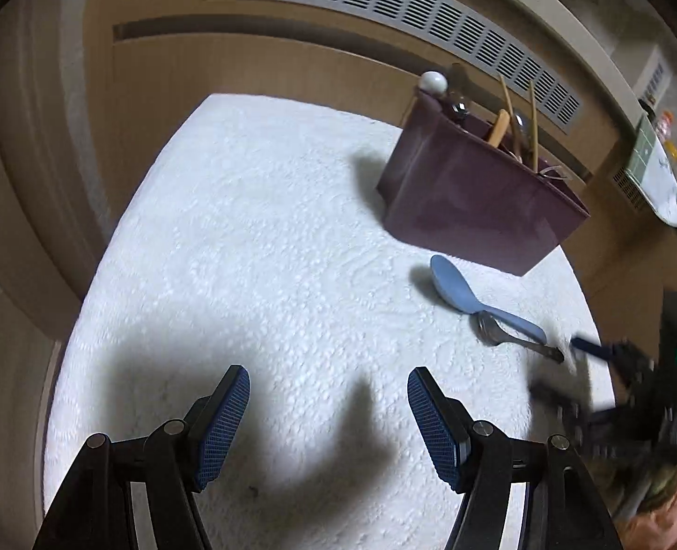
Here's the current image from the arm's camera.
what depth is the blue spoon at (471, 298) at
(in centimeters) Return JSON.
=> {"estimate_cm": 20.4}
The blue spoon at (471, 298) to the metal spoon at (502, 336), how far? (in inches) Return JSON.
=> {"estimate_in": 1.7}
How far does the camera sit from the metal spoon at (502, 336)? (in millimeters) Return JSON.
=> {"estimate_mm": 203}
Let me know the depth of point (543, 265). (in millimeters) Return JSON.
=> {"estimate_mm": 305}
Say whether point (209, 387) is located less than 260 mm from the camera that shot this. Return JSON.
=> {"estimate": true}
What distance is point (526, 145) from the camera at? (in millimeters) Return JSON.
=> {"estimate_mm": 218}
